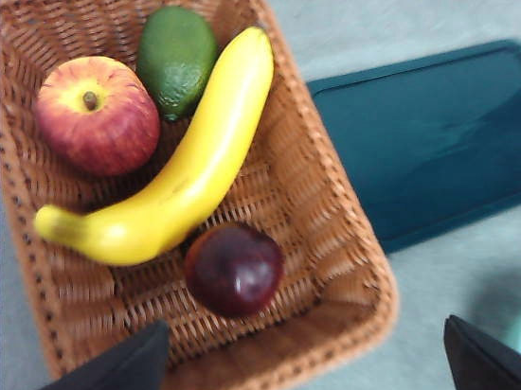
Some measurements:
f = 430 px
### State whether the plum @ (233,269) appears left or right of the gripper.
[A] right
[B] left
B

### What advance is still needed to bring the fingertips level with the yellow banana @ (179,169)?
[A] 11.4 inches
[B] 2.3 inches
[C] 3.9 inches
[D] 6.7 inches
D

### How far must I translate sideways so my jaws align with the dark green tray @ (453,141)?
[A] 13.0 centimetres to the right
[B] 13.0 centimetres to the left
A

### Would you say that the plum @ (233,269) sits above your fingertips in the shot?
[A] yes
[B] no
A

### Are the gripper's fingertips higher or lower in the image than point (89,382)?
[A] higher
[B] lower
A

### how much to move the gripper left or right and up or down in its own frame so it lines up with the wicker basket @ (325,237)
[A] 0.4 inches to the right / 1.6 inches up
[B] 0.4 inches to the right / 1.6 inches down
B

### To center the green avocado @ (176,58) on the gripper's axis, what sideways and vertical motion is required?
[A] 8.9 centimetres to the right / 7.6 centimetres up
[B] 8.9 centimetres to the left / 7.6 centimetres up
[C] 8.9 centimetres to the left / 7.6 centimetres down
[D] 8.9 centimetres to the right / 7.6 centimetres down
B

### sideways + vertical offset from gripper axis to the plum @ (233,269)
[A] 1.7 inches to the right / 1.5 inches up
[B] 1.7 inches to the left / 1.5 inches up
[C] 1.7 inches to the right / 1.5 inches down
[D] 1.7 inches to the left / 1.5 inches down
D

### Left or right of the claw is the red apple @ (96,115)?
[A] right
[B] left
B

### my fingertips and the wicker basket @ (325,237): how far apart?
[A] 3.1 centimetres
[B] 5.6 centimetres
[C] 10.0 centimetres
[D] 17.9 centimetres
D

